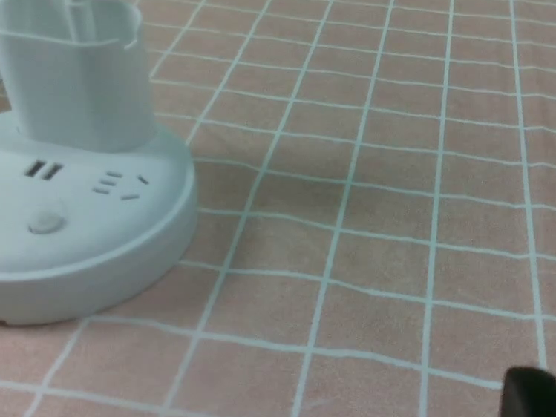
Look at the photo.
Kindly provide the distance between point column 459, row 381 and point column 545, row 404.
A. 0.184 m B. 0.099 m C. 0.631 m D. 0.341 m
A.
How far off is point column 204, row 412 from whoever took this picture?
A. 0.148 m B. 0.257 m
B.
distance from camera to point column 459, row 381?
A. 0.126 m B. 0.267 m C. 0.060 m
B.
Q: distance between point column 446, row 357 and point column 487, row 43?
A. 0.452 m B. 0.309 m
B.
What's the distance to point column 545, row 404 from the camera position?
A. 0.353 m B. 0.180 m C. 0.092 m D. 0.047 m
C.
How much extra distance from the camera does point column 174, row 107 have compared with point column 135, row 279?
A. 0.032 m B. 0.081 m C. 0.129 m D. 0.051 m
C.
